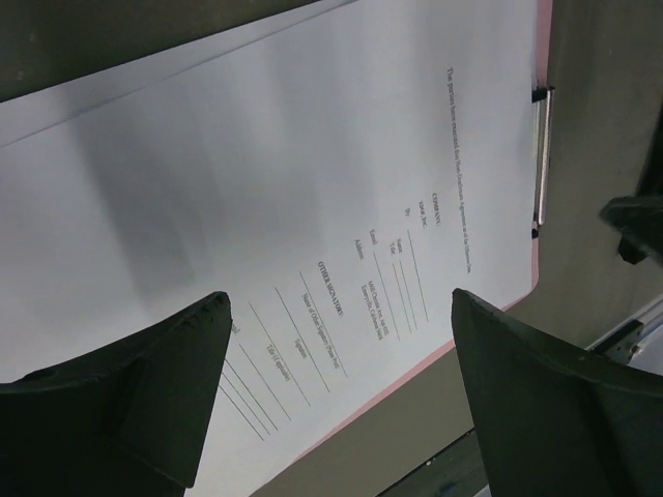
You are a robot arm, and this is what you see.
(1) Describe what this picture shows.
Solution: Two dark gripper fingers are positioned over a pink clipboard holding white paper with a printed signature form, resting on a dark surface.
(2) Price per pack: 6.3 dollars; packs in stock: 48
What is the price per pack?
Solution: The price per pack is 6.3 dollars.
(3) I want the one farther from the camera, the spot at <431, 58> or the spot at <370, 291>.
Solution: the spot at <370, 291>
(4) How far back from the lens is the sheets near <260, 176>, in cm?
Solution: 15.9 cm
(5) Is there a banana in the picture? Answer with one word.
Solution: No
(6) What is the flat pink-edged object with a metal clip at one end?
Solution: It is a clipboard.
